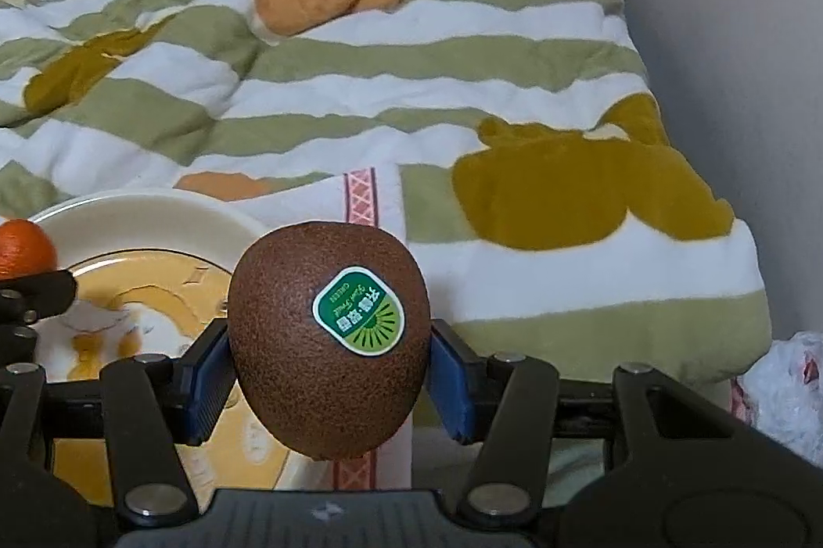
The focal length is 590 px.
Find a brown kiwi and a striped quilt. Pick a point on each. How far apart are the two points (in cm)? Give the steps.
Brown kiwi: at (329, 349), depth ~ 11.6 cm
Striped quilt: at (278, 80), depth ~ 68.0 cm
Difference across the image ~ 17.4 cm
Depth difference = 68.0 - 11.6 = 56.4 cm
Straight-line distance = sqrt(difference across the image**2 + depth difference**2) = sqrt(17.4**2 + 56.4**2) = 59.0 cm
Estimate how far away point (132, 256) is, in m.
0.280
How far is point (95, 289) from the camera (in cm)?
27.2
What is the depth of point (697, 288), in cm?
34.2
